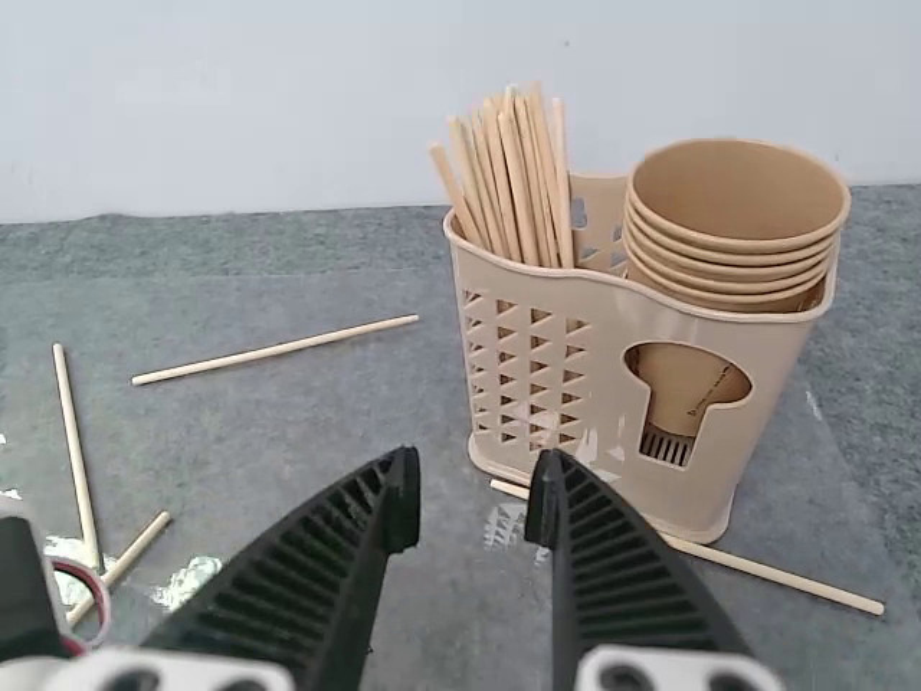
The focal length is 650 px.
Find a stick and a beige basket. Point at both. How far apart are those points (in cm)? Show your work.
Stick: at (371, 327), depth ≈ 44.6 cm
Beige basket: at (551, 334), depth ≈ 26.8 cm
Offset across the image ≈ 10.3 cm
Depth offset = 44.6 - 26.8 = 17.8 cm
Straight-line distance = sqrt(offset across the image^2 + depth offset^2) = sqrt(10.3^2 + 17.8^2) = 20.6 cm
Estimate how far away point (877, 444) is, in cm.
36.5
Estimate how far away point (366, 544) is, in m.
0.10
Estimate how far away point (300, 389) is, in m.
0.41
